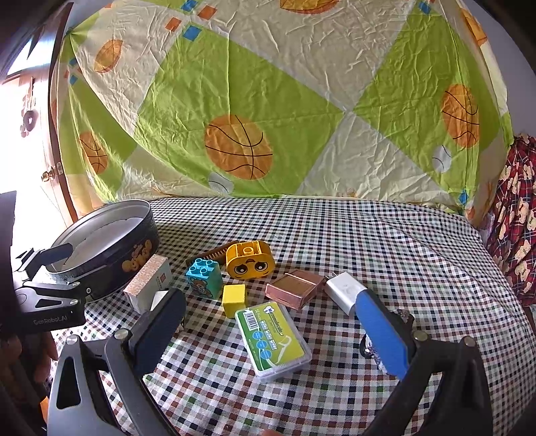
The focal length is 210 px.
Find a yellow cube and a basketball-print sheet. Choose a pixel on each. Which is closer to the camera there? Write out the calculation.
Yellow cube: at (233, 300), depth: about 20.7 cm
Basketball-print sheet: at (358, 99), depth: about 32.7 cm
Comparison: 20.7 < 32.7
Answer: yellow cube
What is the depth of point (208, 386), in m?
0.145
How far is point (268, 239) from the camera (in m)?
0.351
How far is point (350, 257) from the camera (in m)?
0.297
